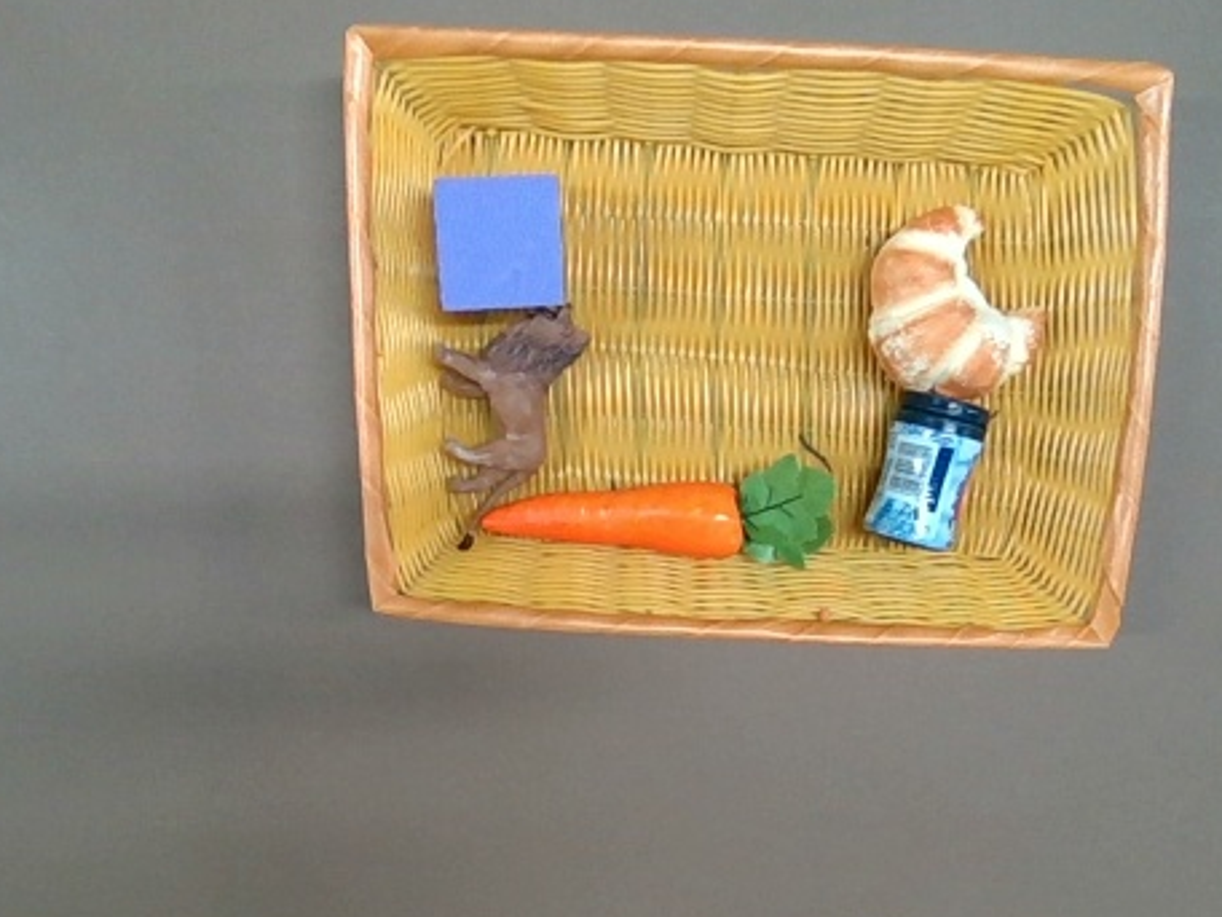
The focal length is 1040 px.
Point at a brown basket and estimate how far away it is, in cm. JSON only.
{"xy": [740, 175], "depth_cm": 54.8}
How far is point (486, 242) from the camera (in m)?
0.49
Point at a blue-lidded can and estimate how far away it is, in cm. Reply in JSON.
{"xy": [936, 441], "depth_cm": 53.5}
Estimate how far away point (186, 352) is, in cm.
57.0
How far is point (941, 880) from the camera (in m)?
0.63
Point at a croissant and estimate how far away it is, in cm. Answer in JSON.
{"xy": [941, 341], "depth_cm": 52.4}
